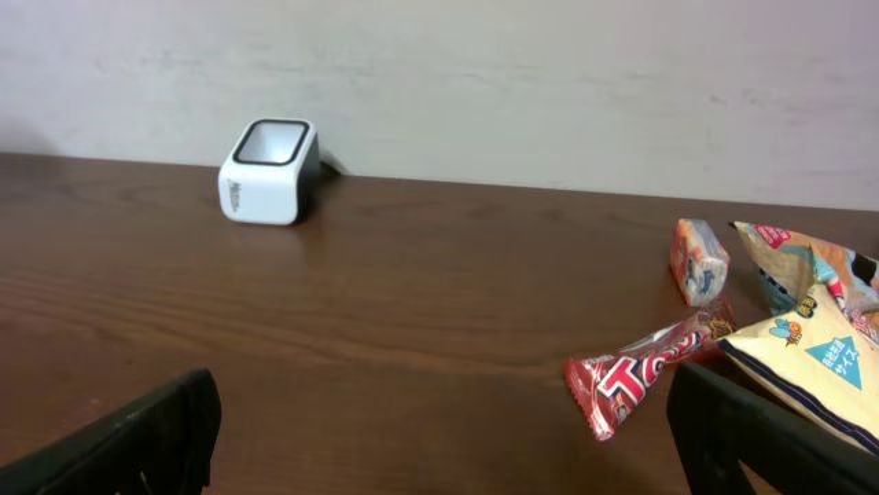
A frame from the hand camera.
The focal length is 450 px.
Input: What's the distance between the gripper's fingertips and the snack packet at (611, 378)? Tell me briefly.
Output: About 25.6cm.
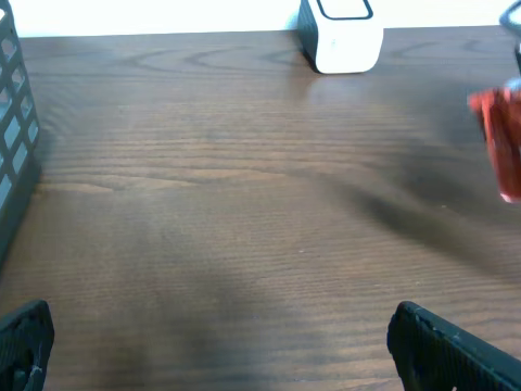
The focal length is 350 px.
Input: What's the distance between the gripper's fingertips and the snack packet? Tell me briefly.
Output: About 17.1cm.
